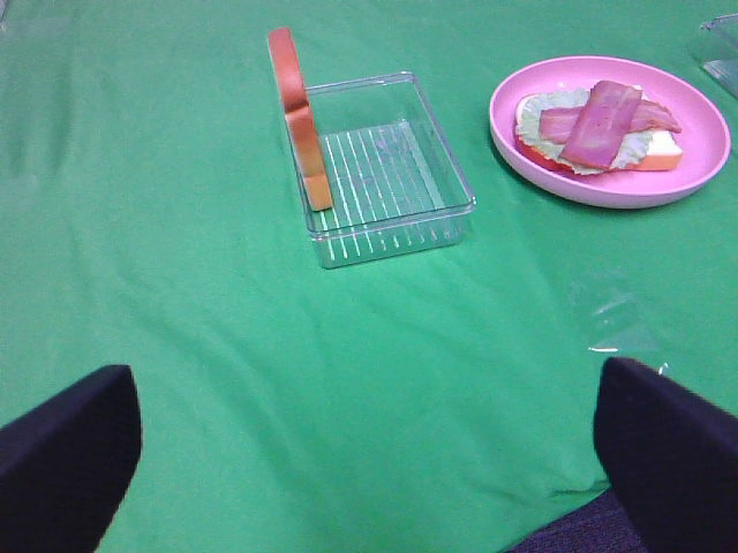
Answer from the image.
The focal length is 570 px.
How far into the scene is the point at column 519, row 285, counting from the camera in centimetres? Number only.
44.5
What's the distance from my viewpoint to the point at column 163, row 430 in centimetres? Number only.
37.7
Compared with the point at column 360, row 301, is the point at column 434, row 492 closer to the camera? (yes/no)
yes
